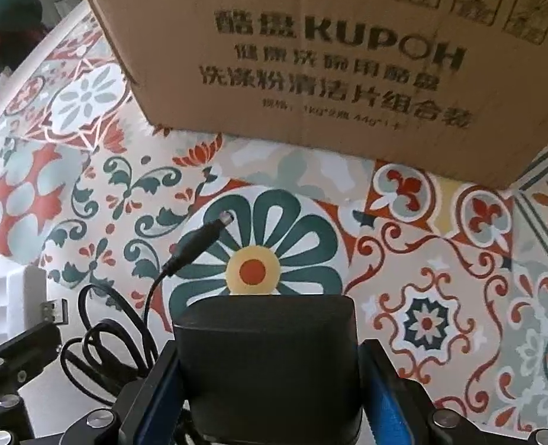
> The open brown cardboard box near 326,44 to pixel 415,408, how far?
13.7 centimetres.
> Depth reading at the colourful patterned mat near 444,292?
16.9 centimetres.
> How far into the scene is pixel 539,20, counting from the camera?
9.2 centimetres.
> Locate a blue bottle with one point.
No blue bottle visible.
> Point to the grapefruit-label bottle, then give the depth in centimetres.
No grapefruit-label bottle visible.
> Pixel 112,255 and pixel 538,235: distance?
25.1 centimetres.
